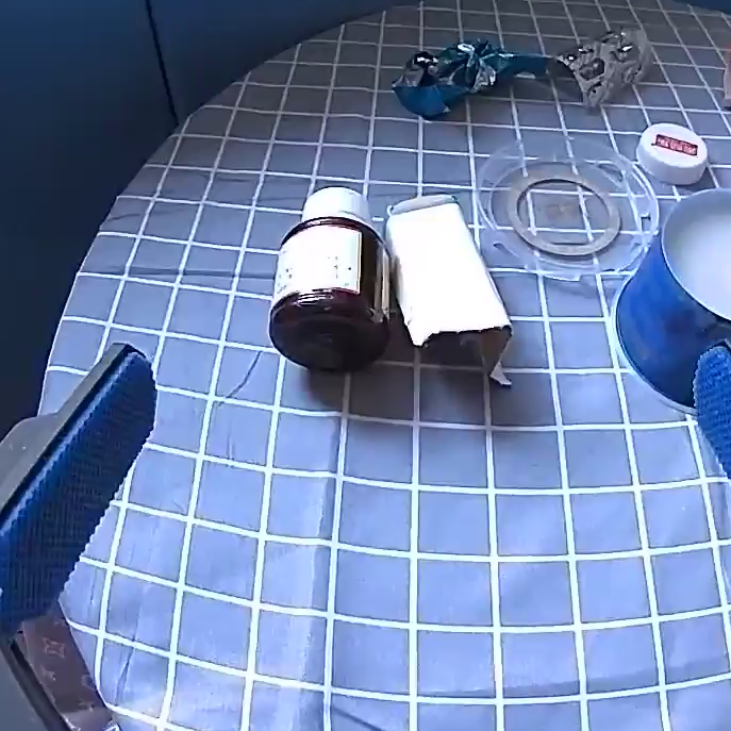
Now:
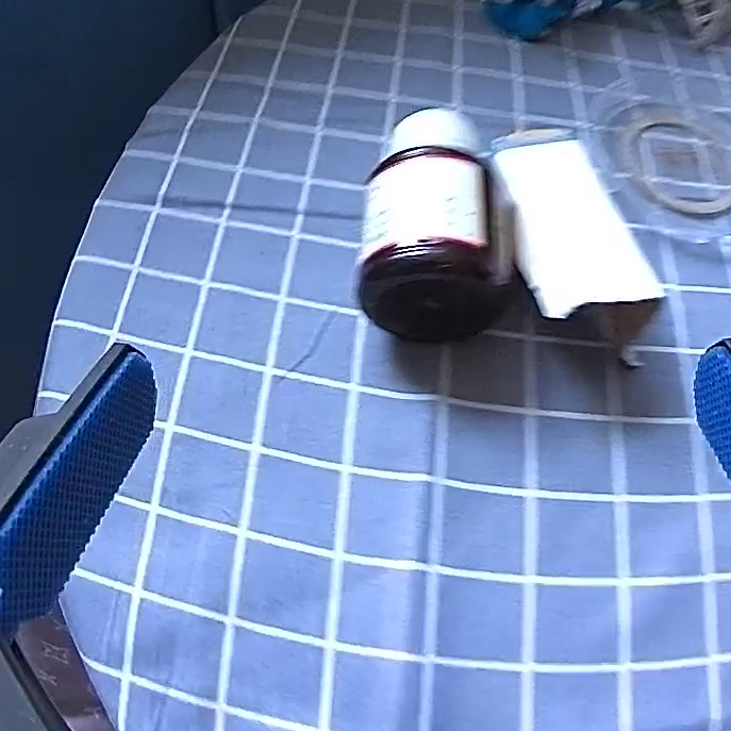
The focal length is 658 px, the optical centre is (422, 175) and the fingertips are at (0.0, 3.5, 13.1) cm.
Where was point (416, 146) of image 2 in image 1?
[315, 217]
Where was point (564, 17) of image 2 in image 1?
[464, 94]
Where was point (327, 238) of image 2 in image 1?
[258, 294]
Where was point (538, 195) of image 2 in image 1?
[416, 250]
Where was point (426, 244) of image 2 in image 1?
[319, 293]
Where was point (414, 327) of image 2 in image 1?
[317, 359]
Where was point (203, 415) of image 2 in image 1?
[162, 433]
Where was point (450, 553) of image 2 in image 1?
[349, 534]
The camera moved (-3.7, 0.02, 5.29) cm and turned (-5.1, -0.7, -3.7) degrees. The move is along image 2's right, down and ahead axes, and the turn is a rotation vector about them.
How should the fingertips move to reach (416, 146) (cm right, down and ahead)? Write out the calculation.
Same point in image 1: (315, 217)
Lens distortion: small
With the camera's turn undone = (315, 217) rotated by (5.1, 0.7, 3.7) degrees = (323, 152)
Parallax in x = 323 − 416 = -93 px
Pixels from centre = 323 − 422 = -99 px
Depth = (focal length × move right − pixels from centre × move ahead) ÷ parallax = (658 × (-3.7) − (-99) × 5.29) ÷ (-93) = (-2434.6 − (-523.71)) ÷ (-93) = -1910.89 ÷ (-93) = 20.5 cm
Right of the camera = (x − centre x) × depth ÷ focal length = (416 − 422) × 20.5 ÷ 658 = -0.2 cm
Down from the camera = (y − centre y) × depth ÷ focal length = (146 − 175) × 20.5 ÷ 658 = -0.9 cm
Offset = (right, down, depth) − fingertips = (-0.2, -0.9, 20.5) − (0.0, 3.5, 13.1) = (-0.2, -4.4, 7.4) cm
Between the fingers? no
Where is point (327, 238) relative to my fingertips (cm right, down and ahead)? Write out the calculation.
Same point in image 1: (258, 294)
Lens distortion: too large to triangulate
Depth by eye ≈ 22.4 cm
Right of the camera = (x − centre x) × depth ÷ focal length = (327 − 422) × 22.4 ÷ 658 = -3.2 cm
Down from the camera = (y − centre y) × depth ÷ focal length = (238 − 175) × 22.4 ÷ 658 = 2.1 cm
Offset = (right, down, depth) − fingertips = (-3.2, 2.1, 22.4) − (0.0, 3.5, 13.1) = (-3.2, -1.4, 9.3) cm
Between the fingers? no
